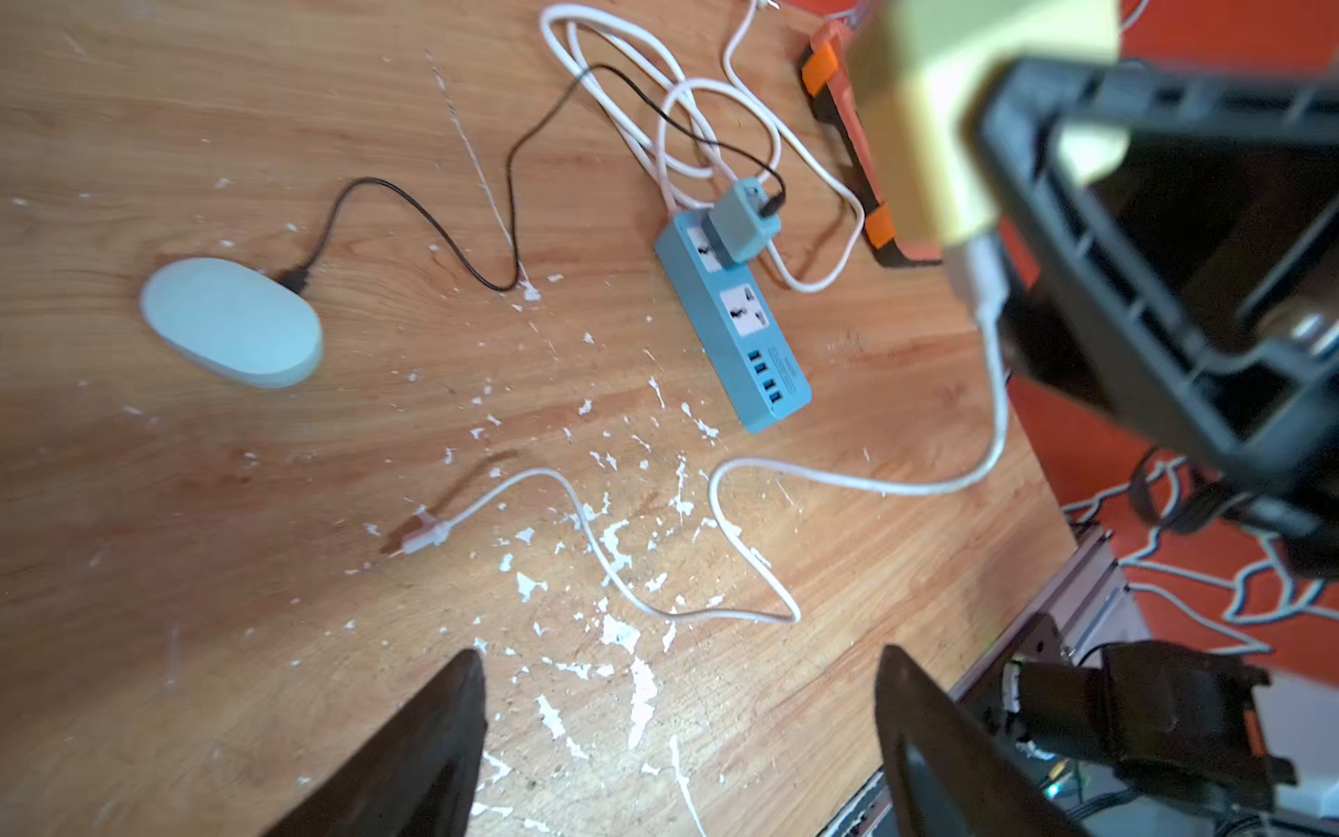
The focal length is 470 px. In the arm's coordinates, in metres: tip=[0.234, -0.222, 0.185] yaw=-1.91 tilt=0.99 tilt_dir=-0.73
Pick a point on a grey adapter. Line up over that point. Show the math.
Grey adapter: pixel (743, 220)
Spot straight below the gripper: (507, 646)
Error right in the picture ~ 0.105 m
Error up in the picture ~ 0.238 m
Picture right, in the arm's axes = (cos(yaw), sin(yaw)) = (cos(-1.91), sin(-1.91)) = (-0.333, -0.943)
Picture up, in the arm's axes = (-sin(yaw), cos(yaw)) = (0.943, -0.333)
Move = error right * picture right + error up * picture up = 0.105 * (-0.333, -0.943) + 0.238 * (0.943, -0.333) = (0.189, -0.178) m
Target = tip + move = (0.234, -0.222) + (0.189, -0.178) = (0.423, -0.400) m
Length of the move = sqrt(0.189**2 + (-0.178)**2) = 0.260 m
Already lined up (within 0.02 m)? 0.260 >= 0.02, so no
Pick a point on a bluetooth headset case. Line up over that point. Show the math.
Bluetooth headset case: pixel (231, 323)
Spot straight below the gripper: (507, 646)
Error right in the picture ~ -0.133 m
Error up in the picture ~ 0.118 m
Picture right, in the arm's axes = (cos(yaw), sin(yaw)) = (cos(-1.91), sin(-1.91)) = (-0.333, -0.943)
Picture up, in the arm's axes = (-sin(yaw), cos(yaw)) = (0.943, -0.333)
Move = error right * picture right + error up * picture up = -0.133 * (-0.333, -0.943) + 0.118 * (0.943, -0.333) = (0.156, 0.086) m
Target = tip + move = (0.234, -0.222) + (0.156, 0.086) = (0.390, -0.136) m
Length of the move = sqrt(0.156**2 + 0.086**2) = 0.178 m
Already lined up (within 0.02 m)? 0.178 >= 0.02, so no
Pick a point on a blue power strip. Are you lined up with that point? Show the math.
Blue power strip: pixel (754, 341)
Spot straight below the gripper: (507, 646)
Error right in the picture ~ 0.139 m
Error up in the picture ~ 0.183 m
Picture right, in the arm's axes = (cos(yaw), sin(yaw)) = (cos(-1.91), sin(-1.91)) = (-0.333, -0.943)
Picture up, in the arm's axes = (-sin(yaw), cos(yaw)) = (0.943, -0.333)
Move = error right * picture right + error up * picture up = 0.139 * (-0.333, -0.943) + 0.183 * (0.943, -0.333) = (0.126, -0.192) m
Target = tip + move = (0.234, -0.222) + (0.126, -0.192) = (0.360, -0.414) m
Length of the move = sqrt(0.126**2 + (-0.192)**2) = 0.230 m
Lined up (within 0.02 m)? 0.230 >= 0.02, so no
